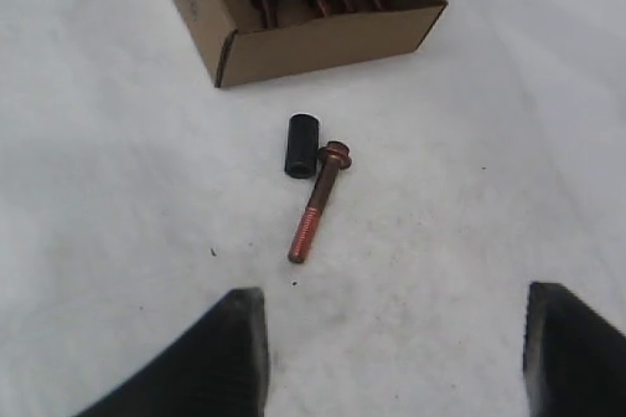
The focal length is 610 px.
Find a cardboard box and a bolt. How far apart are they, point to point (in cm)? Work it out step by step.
Cardboard box: pixel (327, 41), depth ≈ 36.4 cm
Bolt: pixel (335, 155), depth ≈ 34.5 cm
Offset across the image ≈ 6.8 cm
Depth offset = 36.4 − 34.5 = 1.9 cm
Straight-line distance = √(offset across the image² + depth offset²) = √(6.8² + 1.9²) = 7.1 cm
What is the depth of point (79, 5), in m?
0.35
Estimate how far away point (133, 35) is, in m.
0.35
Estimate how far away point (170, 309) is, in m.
0.29
